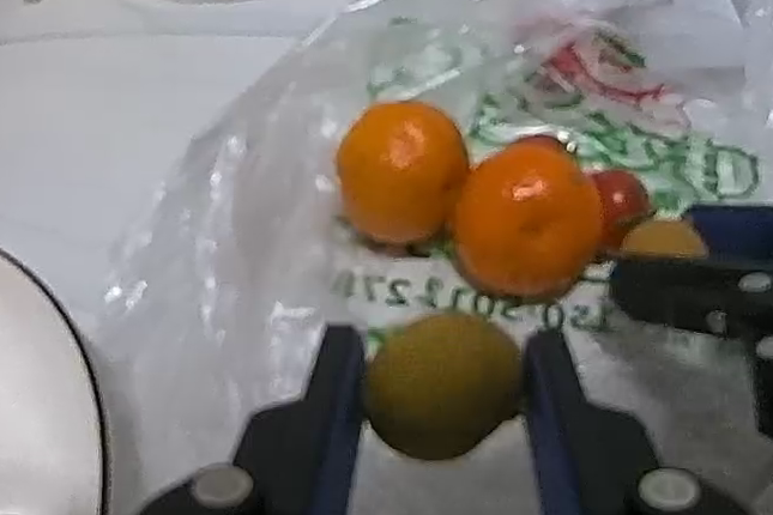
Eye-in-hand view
Question: Does dragging the white plate seen at (14, 409) rightward take it away from the middle of the image? Format: JSON
Answer: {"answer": "no"}

Question: From the middle of the image, which direction, left or right, should a sideways sweep go so that it reaches the border having never met the white plate seen at (14, 409)? Format: JSON
Answer: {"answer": "right"}

